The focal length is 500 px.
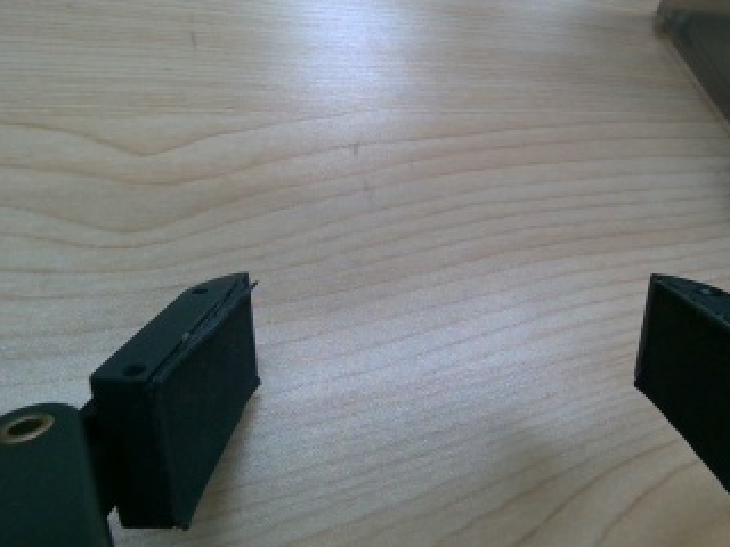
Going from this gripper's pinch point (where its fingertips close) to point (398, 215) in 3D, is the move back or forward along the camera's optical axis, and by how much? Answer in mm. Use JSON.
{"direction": "forward", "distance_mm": 25}

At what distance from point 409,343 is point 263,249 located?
42 millimetres

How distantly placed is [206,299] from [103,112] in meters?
0.087

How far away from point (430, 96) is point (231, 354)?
11.9cm

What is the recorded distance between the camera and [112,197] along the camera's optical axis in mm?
125

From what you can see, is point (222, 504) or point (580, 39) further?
point (580, 39)

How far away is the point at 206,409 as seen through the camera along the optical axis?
7.4 centimetres

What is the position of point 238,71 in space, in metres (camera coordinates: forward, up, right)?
(0.156, 0.063, -0.039)

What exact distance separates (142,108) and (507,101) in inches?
4.61

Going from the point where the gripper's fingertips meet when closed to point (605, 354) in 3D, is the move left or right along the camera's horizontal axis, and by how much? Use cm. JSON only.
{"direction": "right", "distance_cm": 4.3}

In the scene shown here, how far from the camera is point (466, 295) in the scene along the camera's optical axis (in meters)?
0.126

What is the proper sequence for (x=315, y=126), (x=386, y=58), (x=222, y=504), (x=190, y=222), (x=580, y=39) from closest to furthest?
1. (x=222, y=504)
2. (x=190, y=222)
3. (x=315, y=126)
4. (x=386, y=58)
5. (x=580, y=39)

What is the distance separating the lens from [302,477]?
9.8 cm

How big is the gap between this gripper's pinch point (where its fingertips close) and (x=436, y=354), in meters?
0.014

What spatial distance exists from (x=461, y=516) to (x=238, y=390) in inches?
2.03

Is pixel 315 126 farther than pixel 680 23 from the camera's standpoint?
No

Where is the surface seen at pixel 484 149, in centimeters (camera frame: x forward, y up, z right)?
(15.6, 4.0, 3.9)

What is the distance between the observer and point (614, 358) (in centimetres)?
12.3

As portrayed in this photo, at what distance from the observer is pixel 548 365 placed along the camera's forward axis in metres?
0.119

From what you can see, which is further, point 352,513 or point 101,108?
point 101,108

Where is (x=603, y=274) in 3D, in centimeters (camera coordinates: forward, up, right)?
(13.7, 0.0, 6.9)

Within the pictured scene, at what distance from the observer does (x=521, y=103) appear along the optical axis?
0.172 m

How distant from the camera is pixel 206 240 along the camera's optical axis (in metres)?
0.123

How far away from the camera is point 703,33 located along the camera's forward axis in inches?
8.68

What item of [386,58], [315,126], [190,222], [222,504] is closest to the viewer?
[222,504]

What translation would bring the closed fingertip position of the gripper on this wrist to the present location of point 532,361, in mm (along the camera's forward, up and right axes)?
(8, -15, 22)

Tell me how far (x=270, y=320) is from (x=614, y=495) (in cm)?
8.6
